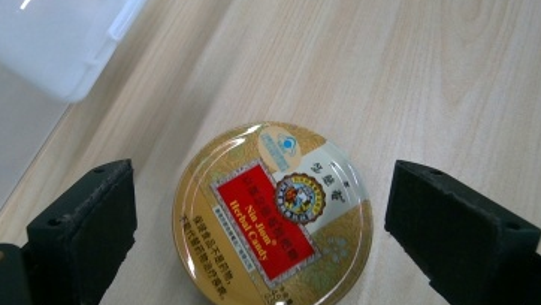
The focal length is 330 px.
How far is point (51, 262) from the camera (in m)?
0.063
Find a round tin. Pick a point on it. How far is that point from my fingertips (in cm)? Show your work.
Where the fingertips would meet: at (260, 178), depth ≈ 11.4 cm
Round tin: at (271, 225), depth ≈ 11.3 cm
Forward = object depth - fingertip depth = 11.3 - 11.4 = -0.1 cm
Right of the fingertips ≈ 0.4 cm
Down from the fingertips ≈ 1.6 cm
Distance = √(forward² + right² + down²) = √((-0.1)² + 0.4² + 1.6²) = 1.7 cm
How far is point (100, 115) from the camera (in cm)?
15.1
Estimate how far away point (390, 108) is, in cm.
15.1
